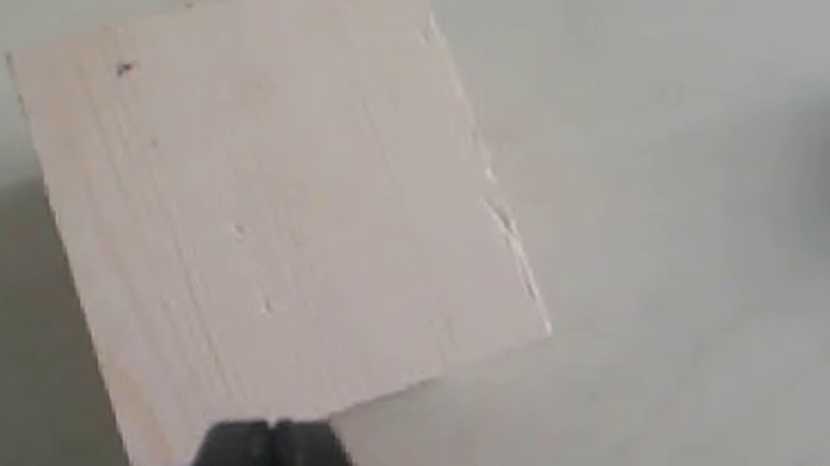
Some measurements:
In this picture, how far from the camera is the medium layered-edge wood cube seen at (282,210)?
about 19.5 cm
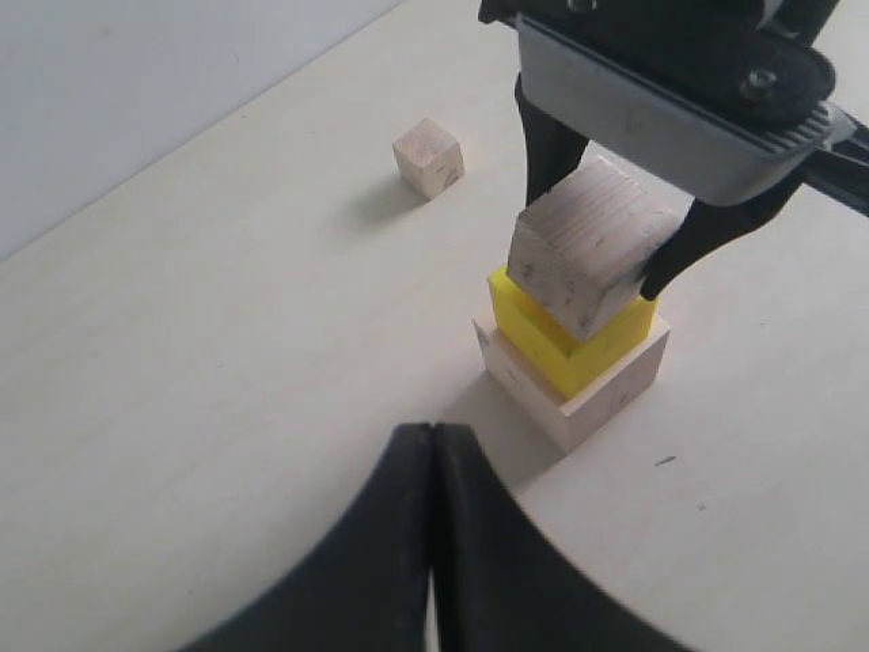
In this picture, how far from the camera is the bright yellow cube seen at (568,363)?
about 31.4 cm
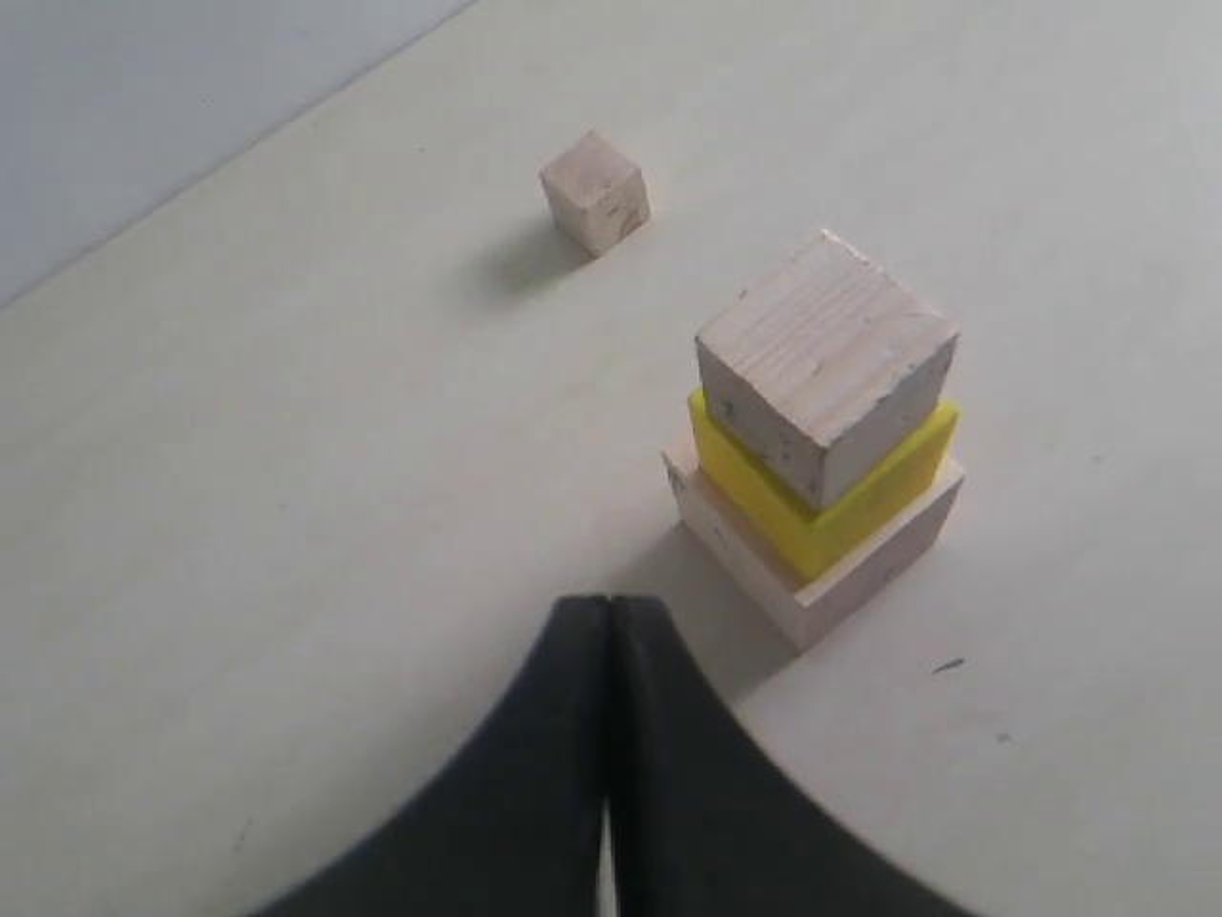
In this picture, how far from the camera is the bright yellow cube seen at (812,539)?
about 29.0 cm
